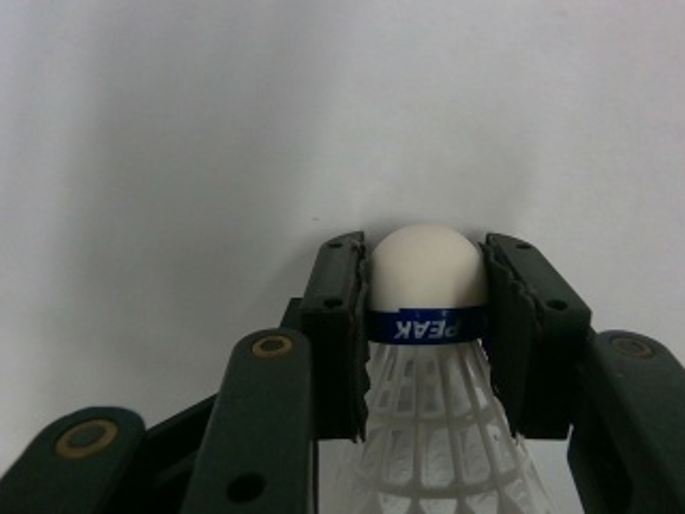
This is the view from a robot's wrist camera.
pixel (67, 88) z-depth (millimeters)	101
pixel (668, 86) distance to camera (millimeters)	94
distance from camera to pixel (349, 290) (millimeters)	73
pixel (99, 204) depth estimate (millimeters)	107
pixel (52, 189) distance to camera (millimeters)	107
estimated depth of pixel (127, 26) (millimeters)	97
